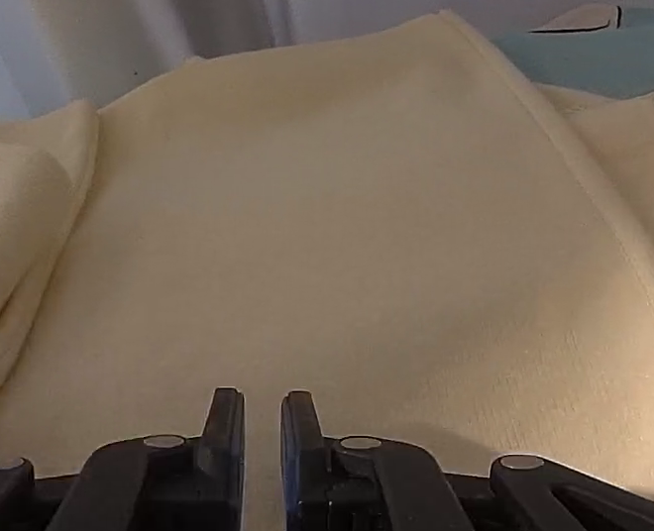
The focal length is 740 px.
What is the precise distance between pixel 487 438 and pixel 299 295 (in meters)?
0.067

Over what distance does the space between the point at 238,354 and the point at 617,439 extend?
0.309 ft

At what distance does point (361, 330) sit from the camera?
0.182 meters

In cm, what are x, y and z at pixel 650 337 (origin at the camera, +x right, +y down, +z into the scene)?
(7.3, 1.6, 15.4)

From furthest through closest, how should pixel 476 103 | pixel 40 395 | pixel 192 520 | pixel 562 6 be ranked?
pixel 562 6
pixel 476 103
pixel 40 395
pixel 192 520

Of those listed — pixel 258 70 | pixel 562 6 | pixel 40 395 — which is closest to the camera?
pixel 40 395

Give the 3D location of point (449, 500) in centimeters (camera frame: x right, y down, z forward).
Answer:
(1.4, 2.7, 8.1)

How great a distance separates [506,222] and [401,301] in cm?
3.8

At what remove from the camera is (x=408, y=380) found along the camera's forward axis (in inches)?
6.60

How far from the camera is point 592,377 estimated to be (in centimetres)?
15.4

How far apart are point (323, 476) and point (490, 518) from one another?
2.3 centimetres

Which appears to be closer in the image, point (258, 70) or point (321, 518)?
point (321, 518)

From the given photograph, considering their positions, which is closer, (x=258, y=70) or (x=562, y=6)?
(x=258, y=70)

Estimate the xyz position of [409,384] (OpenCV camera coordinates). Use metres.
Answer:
(0.019, 0.027, 0.166)

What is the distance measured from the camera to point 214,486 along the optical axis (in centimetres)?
9.2

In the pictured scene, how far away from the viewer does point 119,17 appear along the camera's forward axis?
40.8 cm

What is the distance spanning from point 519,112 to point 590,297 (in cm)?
8.3

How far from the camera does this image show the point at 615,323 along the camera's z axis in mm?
161

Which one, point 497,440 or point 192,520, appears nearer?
point 192,520

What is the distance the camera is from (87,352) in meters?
0.197

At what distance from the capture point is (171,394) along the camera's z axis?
179 mm

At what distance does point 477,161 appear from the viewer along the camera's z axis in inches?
8.59

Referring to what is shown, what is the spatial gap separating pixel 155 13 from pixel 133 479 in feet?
1.251
